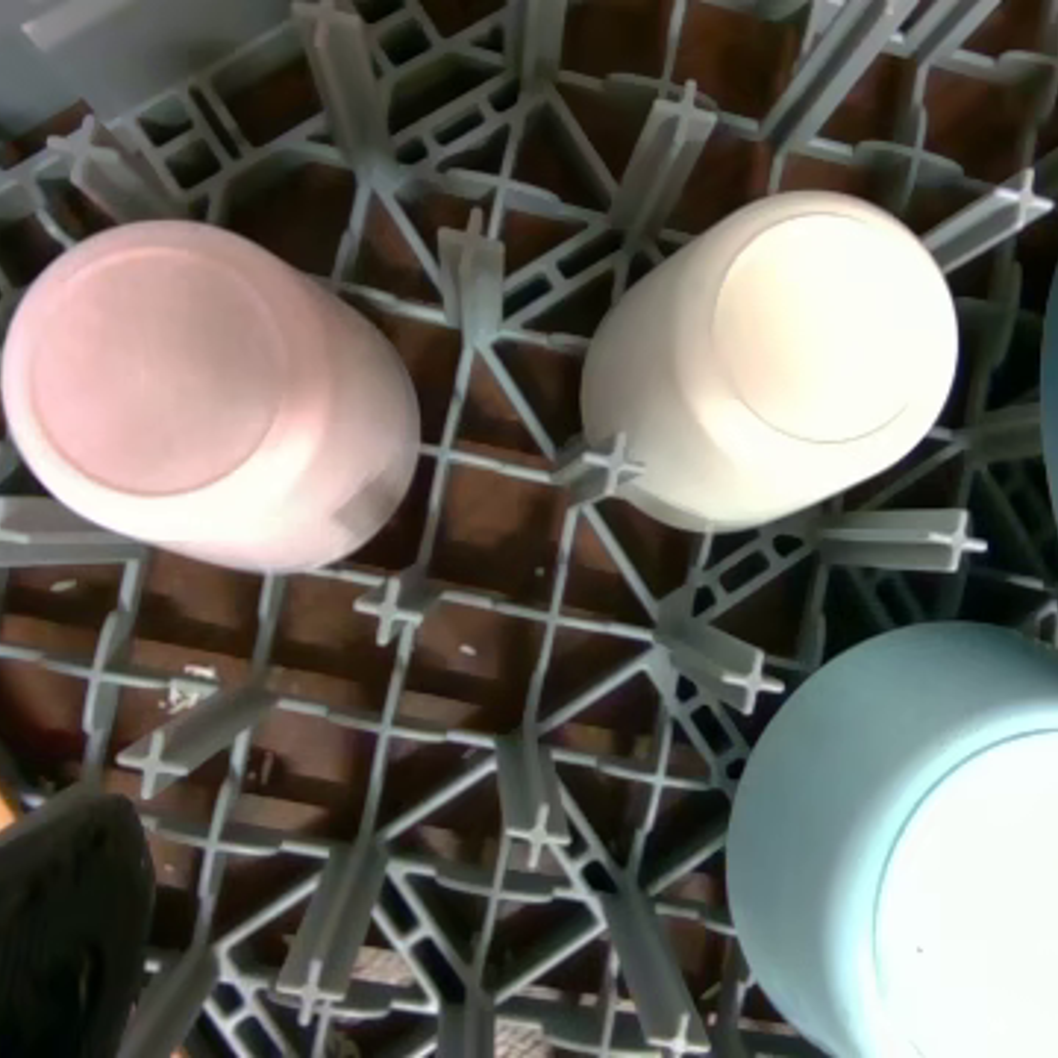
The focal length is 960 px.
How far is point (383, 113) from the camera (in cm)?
23.0
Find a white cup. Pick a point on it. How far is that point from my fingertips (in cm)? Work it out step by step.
Where the fingertips would meet: pixel (600, 874), depth ≈ 9.5 cm
White cup: pixel (771, 362), depth ≈ 17.6 cm
Forward = object depth - fingertip depth = 17.6 - 9.5 = 8.1 cm
Right of the fingertips ≈ 3.1 cm
Down from the fingertips ≈ -6.5 cm
Straight-line distance = sqrt(forward^2 + right^2 + down^2) = sqrt(8.1^2 + 3.1^2 + (-6.5)^2) = 10.8 cm
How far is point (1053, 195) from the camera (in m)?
0.254
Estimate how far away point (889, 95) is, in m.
0.282
